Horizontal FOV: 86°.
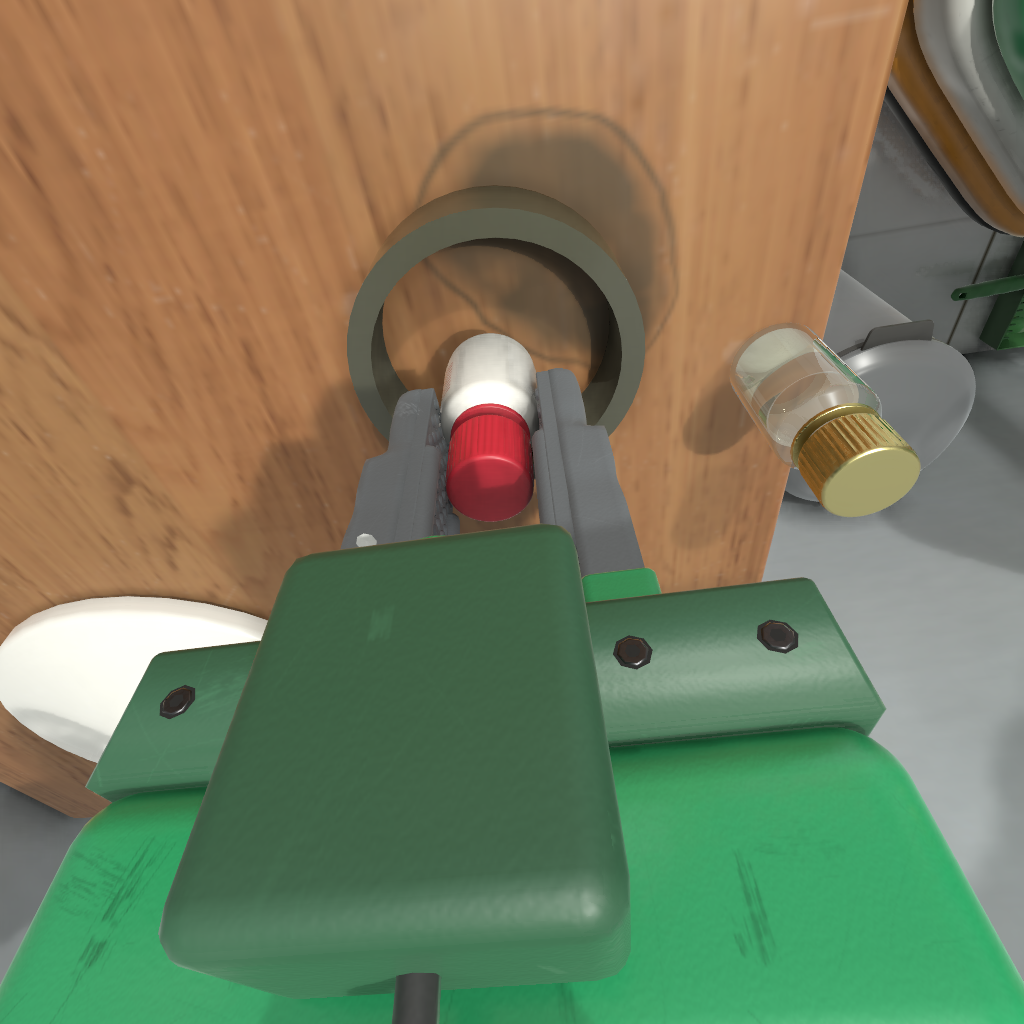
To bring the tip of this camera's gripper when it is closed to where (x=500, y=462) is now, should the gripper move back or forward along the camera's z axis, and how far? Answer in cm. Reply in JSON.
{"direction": "back", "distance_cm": 3.5}

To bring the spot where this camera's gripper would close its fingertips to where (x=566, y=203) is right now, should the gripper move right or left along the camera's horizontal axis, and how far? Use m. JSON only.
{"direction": "right", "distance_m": 0.021}

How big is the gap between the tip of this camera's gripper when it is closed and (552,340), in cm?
4.9

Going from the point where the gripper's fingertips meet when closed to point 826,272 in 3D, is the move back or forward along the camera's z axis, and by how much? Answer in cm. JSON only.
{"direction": "forward", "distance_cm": 1.9}

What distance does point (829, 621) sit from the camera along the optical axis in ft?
0.222

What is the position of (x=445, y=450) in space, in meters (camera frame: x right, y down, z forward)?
(-0.019, -0.017, 0.152)

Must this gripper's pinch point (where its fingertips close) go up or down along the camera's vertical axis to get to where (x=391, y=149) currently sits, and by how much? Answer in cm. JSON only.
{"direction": "up", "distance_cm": 7.3}

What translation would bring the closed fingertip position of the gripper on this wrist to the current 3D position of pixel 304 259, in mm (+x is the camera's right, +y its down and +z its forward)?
(-58, -52, 11)

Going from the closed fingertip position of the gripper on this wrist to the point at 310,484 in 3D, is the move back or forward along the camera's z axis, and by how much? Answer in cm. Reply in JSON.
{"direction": "forward", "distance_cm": 7.2}

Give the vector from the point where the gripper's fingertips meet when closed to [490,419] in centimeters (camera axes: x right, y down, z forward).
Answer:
(0.0, 0.3, -2.5)

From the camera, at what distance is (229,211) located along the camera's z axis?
0.158m

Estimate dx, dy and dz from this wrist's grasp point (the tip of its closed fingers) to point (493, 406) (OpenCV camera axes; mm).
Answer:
(1, 0, -21)

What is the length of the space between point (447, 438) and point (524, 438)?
25 mm

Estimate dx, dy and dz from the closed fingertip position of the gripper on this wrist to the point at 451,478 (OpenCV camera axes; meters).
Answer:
(-0.008, 0.018, -0.032)

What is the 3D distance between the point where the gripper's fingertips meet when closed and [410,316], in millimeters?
54

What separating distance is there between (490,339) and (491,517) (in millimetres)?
56

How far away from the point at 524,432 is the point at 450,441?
0.019 m

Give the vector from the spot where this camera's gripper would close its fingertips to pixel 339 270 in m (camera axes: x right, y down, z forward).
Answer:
(-0.048, -0.050, 0.014)

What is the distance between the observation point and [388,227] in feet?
0.532

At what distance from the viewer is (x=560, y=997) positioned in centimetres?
4.5
